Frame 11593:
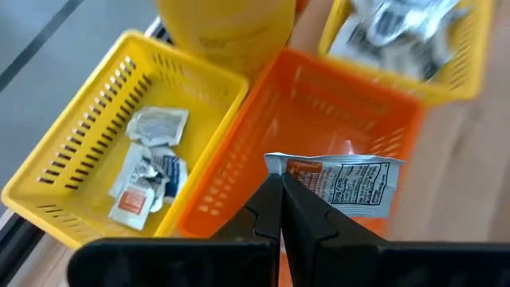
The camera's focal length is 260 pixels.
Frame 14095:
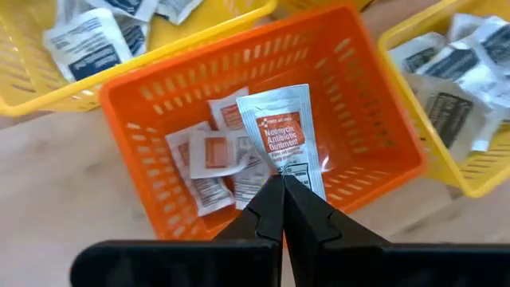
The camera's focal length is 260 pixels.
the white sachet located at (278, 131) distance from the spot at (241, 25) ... 7cm
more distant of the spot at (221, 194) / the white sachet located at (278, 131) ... the spot at (221, 194)
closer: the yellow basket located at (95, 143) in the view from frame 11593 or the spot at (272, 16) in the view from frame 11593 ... the spot at (272, 16) in the view from frame 11593
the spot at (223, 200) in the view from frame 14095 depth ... 18cm
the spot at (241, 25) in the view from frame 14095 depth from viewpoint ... 14cm
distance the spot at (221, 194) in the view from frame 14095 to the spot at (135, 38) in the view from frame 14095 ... 12cm
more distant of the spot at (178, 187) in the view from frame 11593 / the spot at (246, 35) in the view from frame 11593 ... the spot at (178, 187) in the view from frame 11593
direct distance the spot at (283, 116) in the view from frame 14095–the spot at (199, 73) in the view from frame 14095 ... 7cm
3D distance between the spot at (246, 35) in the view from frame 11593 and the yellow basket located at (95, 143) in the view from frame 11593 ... 16cm
